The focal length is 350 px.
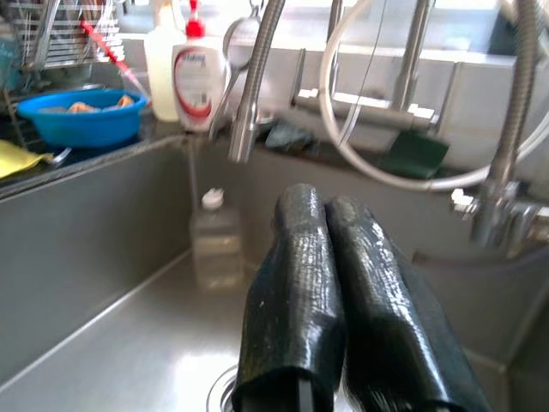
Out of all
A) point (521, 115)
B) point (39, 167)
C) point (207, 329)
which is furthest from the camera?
point (207, 329)

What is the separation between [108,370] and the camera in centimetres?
43.0

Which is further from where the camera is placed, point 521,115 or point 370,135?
point 370,135

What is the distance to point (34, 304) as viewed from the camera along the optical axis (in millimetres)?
412

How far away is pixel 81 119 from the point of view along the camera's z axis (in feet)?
1.45

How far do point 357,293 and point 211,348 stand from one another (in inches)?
17.99

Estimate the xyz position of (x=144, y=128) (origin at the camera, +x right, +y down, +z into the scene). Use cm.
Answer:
(-20.9, -11.8, 55.4)

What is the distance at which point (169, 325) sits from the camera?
1.629 ft

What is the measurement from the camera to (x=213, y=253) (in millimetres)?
535

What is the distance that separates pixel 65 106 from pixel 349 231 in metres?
0.59

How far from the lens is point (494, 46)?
39.5cm

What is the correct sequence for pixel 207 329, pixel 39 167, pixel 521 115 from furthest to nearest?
pixel 207 329
pixel 39 167
pixel 521 115

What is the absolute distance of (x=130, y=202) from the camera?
49.6 centimetres

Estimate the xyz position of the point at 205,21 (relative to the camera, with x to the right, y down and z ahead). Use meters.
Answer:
(-0.102, -0.264, 0.507)

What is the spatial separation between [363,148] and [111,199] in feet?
1.11

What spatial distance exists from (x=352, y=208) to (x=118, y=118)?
0.46 meters

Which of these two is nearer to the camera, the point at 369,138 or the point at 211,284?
the point at 369,138

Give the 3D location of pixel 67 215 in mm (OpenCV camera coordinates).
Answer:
(-252, 17, 419)

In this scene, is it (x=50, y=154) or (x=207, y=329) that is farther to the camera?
(x=207, y=329)

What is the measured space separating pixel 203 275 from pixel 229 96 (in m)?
0.28

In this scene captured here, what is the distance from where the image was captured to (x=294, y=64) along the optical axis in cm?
48.9

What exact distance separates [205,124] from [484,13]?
1.274 ft

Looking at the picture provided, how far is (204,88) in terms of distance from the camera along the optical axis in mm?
517
